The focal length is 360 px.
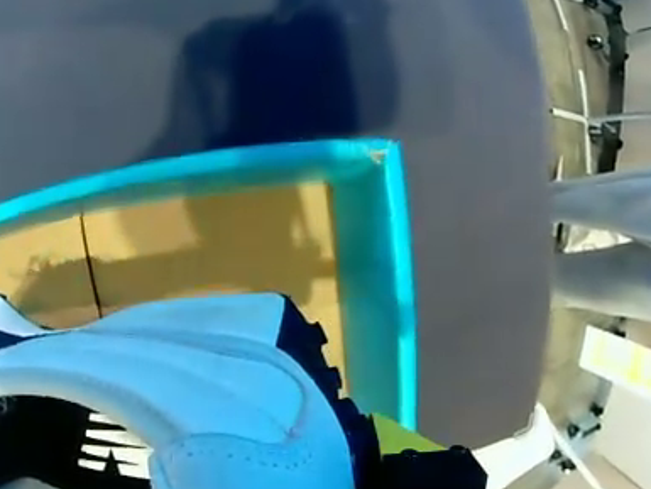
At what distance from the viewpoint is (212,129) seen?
10.45 inches

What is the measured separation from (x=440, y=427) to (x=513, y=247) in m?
0.207

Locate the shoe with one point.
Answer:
[141,405]

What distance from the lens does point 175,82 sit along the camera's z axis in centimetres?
25.5

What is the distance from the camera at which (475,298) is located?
0.323 metres

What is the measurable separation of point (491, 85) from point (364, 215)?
222 millimetres

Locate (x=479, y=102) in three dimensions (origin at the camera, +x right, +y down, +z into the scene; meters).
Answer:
(0.142, -0.137, 0.297)

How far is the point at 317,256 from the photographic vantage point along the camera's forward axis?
0.288 meters

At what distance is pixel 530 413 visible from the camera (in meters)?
0.365

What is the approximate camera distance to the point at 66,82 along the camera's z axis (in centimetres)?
23.5

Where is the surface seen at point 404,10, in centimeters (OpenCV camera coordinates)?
(7.0, -21.8, 27.4)

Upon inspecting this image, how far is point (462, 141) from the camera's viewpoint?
0.299 metres

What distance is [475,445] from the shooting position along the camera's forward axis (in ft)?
1.165

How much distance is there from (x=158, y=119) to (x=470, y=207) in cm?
28.2

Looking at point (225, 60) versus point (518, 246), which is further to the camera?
point (518, 246)

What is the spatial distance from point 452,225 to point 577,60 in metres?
1.529

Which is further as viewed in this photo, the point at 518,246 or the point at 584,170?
the point at 584,170

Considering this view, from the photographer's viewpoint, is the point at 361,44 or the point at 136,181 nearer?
the point at 136,181
